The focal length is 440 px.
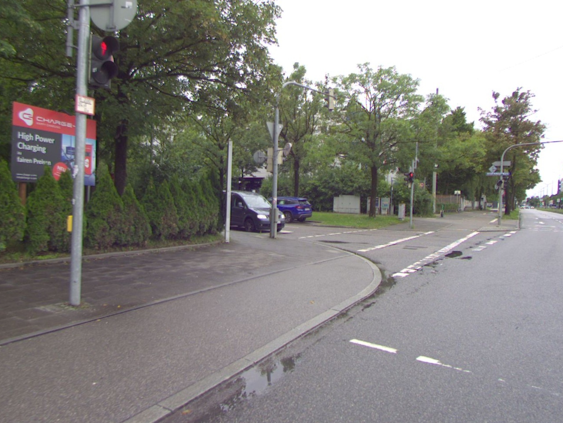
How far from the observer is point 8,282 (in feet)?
18.5

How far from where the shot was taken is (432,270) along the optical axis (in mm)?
9841

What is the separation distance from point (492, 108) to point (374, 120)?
2939cm

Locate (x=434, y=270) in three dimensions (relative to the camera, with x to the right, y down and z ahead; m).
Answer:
(3.32, 1.24, 9.86)

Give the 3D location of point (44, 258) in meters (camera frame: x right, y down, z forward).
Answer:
(-4.01, 0.77, 7.08)

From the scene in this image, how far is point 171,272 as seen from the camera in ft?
23.8

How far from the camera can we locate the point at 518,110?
1938 inches

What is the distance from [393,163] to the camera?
2958 centimetres

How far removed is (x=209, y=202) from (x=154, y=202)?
2.11 metres

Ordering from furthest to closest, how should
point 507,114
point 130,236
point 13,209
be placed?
point 507,114 → point 130,236 → point 13,209

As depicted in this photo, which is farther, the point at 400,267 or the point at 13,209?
the point at 400,267

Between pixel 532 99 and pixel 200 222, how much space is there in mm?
47974

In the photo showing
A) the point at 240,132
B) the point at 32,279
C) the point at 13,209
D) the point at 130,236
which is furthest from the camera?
the point at 240,132

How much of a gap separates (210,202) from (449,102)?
2099cm

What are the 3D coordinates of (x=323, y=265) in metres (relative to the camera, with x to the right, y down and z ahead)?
(0.89, 1.12, 9.51)

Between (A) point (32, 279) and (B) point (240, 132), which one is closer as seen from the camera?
(A) point (32, 279)

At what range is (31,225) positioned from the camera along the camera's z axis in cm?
705

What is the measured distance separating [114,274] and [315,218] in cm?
2411

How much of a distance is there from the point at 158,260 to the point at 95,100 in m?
3.93

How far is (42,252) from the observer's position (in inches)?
288

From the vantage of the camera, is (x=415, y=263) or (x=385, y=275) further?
(x=415, y=263)

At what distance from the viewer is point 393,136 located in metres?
30.1

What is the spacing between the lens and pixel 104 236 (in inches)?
327
